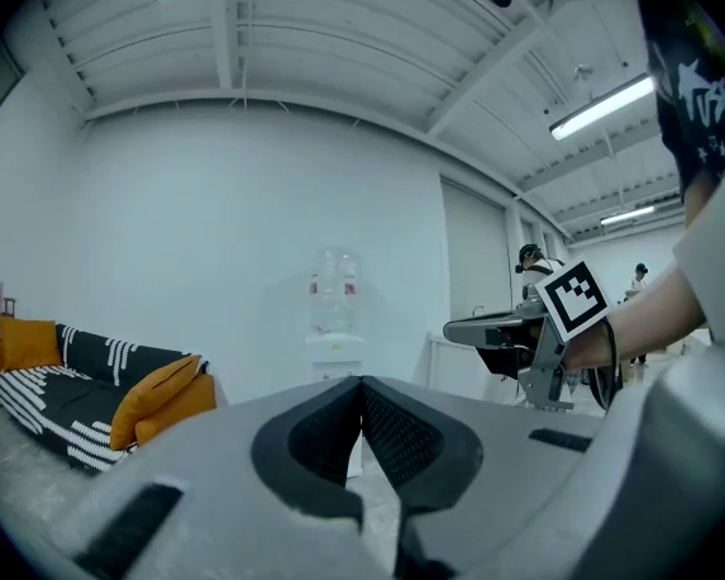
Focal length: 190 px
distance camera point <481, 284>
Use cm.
The camera is 194.8cm from point <481, 284>.
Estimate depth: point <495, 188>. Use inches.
I'd estimate 83.6in.
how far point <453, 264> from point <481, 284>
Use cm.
It comes to 47.9cm.
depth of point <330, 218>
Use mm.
I'd estimate 1319mm.
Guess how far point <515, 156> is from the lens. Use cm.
It's about 176.4cm away.
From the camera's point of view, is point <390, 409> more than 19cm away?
No
